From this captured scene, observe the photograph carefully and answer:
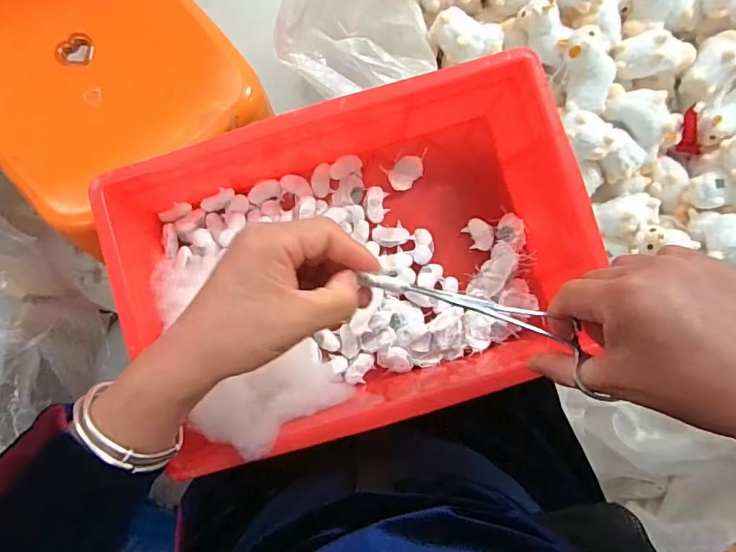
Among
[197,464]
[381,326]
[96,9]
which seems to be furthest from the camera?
[96,9]

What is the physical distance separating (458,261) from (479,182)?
8.0cm

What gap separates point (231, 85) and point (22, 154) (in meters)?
0.27

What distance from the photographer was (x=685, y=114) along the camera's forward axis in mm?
831

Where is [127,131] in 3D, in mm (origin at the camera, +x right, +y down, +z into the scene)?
(-314, -188, 598)

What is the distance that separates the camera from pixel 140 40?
616 millimetres

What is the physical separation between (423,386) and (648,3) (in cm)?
77.3

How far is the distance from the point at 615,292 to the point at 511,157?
22.2cm

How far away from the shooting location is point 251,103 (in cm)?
60.0

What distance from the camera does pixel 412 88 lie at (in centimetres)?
37.4

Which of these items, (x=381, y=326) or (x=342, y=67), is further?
(x=342, y=67)

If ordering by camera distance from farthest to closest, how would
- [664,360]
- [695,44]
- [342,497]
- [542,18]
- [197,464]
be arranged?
[695,44], [542,18], [342,497], [197,464], [664,360]

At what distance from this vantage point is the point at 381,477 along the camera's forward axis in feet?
1.29

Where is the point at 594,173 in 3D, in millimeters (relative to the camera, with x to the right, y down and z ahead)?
(375, -171, 817)

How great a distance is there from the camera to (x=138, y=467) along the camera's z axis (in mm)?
268

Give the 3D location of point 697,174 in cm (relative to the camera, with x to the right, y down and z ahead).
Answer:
(58.2, -18.0, 88.2)

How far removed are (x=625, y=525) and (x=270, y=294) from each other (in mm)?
385

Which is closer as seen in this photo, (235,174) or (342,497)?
(342,497)

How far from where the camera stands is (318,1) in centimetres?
63.0

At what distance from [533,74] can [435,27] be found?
0.50 meters

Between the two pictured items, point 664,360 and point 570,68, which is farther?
point 570,68

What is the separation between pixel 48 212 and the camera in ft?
1.81

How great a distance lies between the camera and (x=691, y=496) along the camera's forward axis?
0.70 meters
